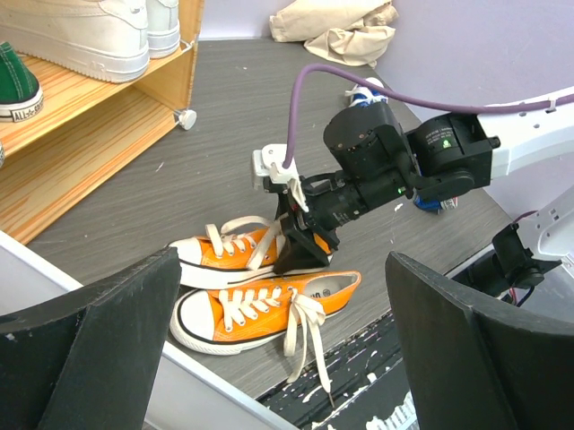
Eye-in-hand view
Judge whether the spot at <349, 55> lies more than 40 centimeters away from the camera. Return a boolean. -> True
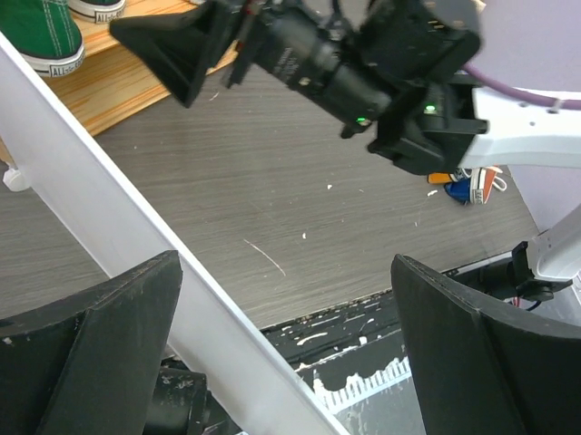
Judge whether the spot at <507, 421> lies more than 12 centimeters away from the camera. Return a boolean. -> False
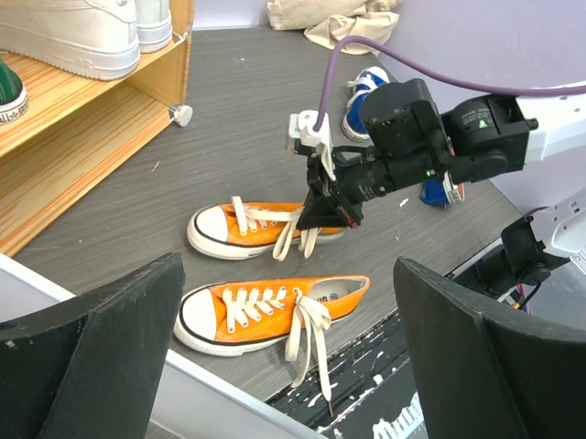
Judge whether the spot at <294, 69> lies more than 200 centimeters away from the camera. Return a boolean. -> False
